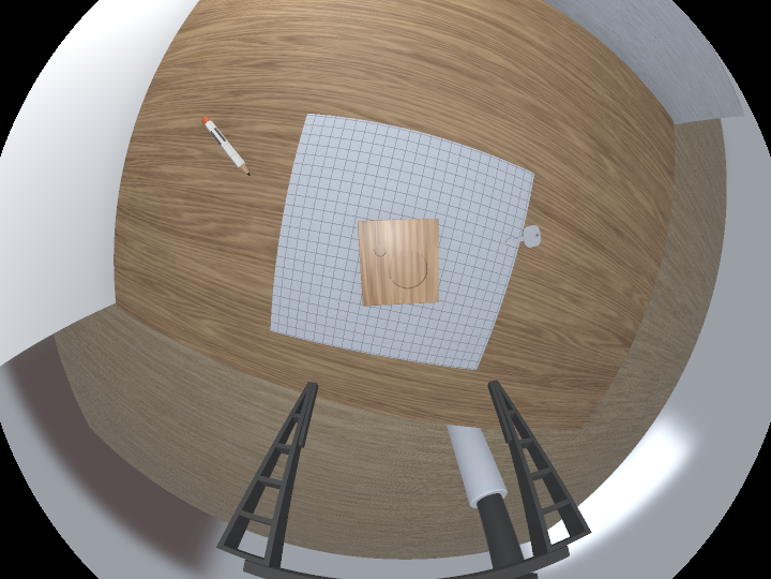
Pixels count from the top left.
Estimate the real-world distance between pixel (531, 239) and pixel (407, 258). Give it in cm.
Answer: Approximately 15.4 centimetres
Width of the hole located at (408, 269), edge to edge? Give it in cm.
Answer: Approximately 4.2 centimetres
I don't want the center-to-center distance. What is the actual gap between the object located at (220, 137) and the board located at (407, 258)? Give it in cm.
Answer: Approximately 13.7 centimetres
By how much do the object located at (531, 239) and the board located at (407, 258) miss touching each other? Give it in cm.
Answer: Approximately 8.4 centimetres
